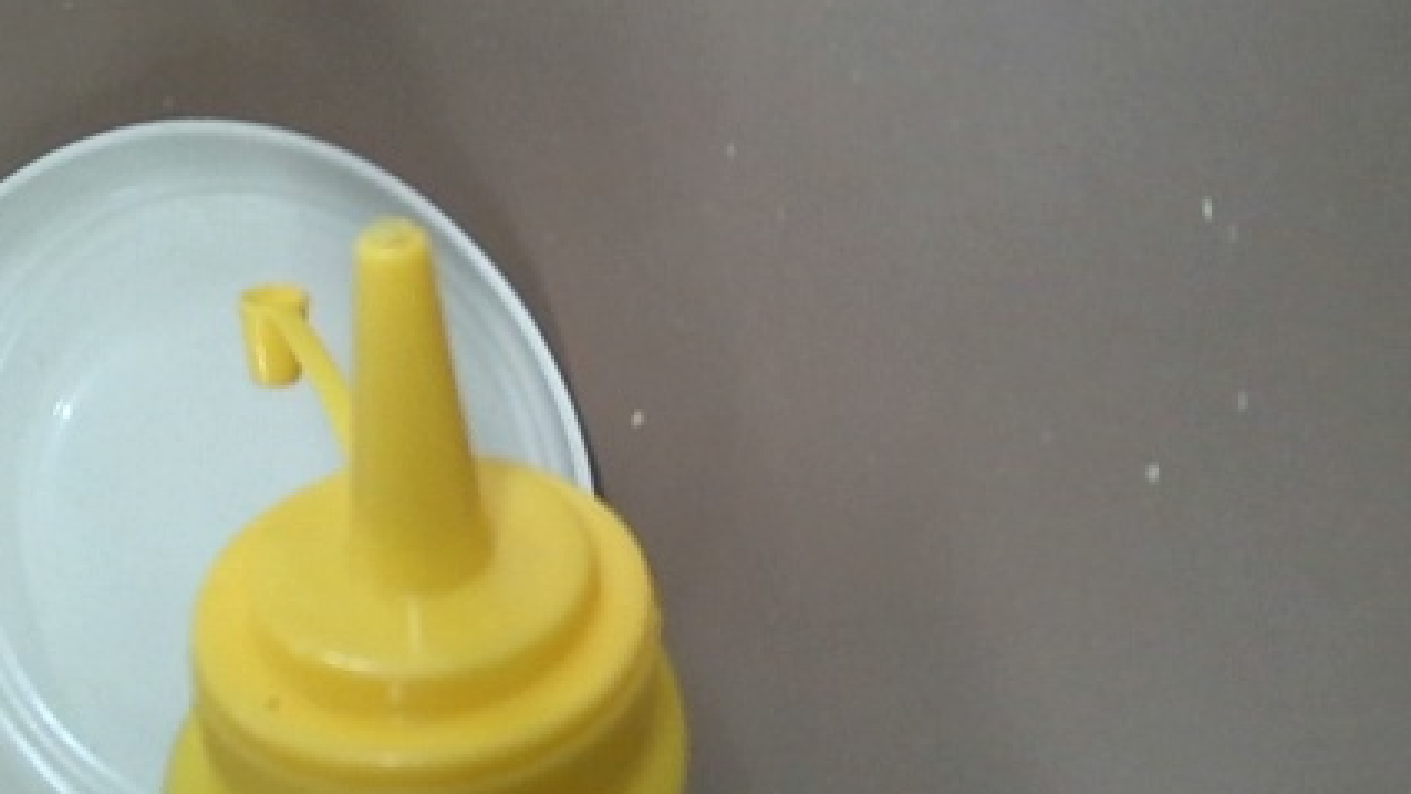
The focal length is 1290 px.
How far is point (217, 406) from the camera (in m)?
0.33
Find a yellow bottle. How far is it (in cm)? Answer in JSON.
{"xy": [433, 752], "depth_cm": 9.5}
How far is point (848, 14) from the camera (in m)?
0.29
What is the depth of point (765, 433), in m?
0.30
